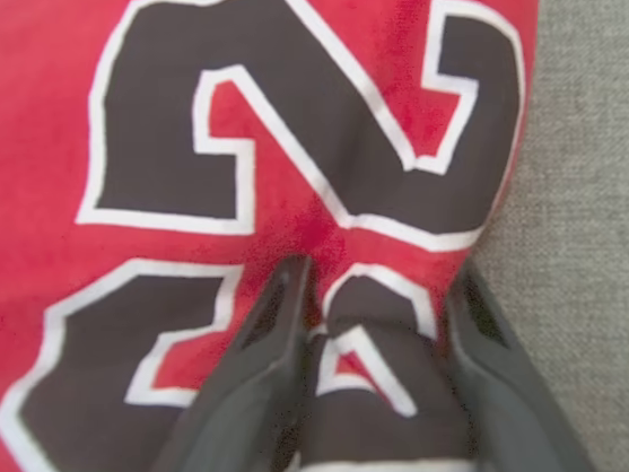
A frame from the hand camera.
point (410, 251) distance from viewpoint (cm): 9.5
point (279, 122) ↔ point (376, 45) distance (cm): 2.3
camera range to point (593, 262) (cm): 9.2
point (373, 157) distance from point (611, 343) (cm): 5.3
distance between point (309, 238) and point (410, 251) (cm): 2.1
estimated depth of point (373, 157) (cm): 10.2
